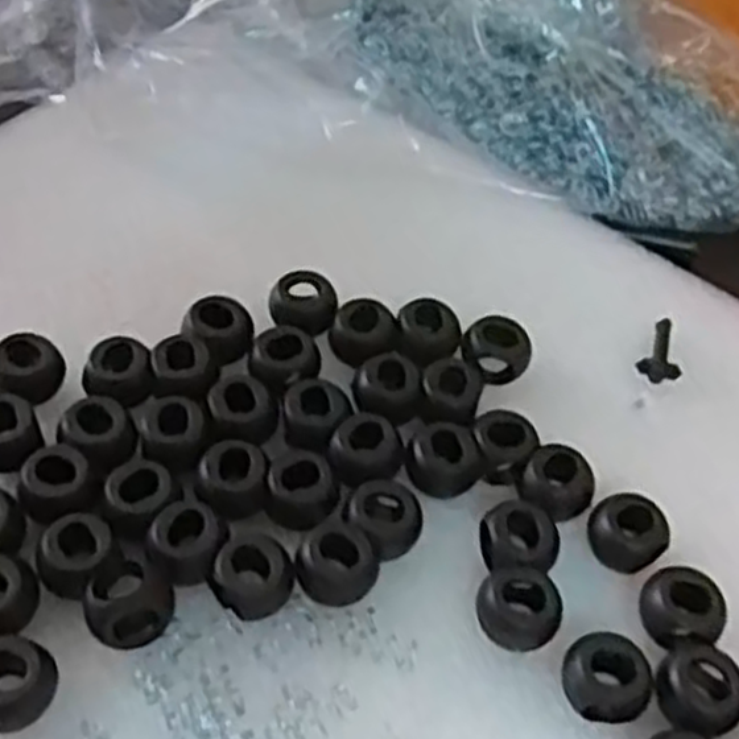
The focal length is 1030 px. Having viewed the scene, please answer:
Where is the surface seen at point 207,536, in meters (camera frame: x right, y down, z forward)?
(-0.034, 0.035, 0.221)

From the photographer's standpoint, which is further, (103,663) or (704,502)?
(704,502)

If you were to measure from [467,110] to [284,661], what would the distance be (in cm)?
19.0

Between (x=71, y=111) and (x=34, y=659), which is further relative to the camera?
(x=71, y=111)

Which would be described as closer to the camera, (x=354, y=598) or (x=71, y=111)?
(x=354, y=598)

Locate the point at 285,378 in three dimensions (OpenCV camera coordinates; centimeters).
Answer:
(-2.0, 0.2, 24.7)

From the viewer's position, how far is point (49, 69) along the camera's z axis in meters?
0.311

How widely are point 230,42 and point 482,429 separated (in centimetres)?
14.5

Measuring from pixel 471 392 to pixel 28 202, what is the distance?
5.48 inches

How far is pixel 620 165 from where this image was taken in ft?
1.066

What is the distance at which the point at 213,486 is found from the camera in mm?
230

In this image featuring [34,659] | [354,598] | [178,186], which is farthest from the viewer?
[178,186]

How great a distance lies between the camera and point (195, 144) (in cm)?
30.8

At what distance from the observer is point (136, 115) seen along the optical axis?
30.1 centimetres

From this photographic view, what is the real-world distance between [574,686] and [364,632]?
1.74 inches

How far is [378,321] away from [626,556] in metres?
0.082

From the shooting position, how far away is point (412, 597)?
228 mm

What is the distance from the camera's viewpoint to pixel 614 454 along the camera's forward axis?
26.2cm

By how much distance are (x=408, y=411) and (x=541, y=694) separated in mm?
71

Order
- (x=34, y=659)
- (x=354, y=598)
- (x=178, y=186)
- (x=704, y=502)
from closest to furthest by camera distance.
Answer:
(x=34, y=659) → (x=354, y=598) → (x=704, y=502) → (x=178, y=186)

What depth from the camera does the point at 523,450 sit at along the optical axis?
0.799 ft

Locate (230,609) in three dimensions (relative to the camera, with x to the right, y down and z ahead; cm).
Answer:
(-2.9, 5.0, 21.9)

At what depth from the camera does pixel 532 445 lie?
0.801 feet
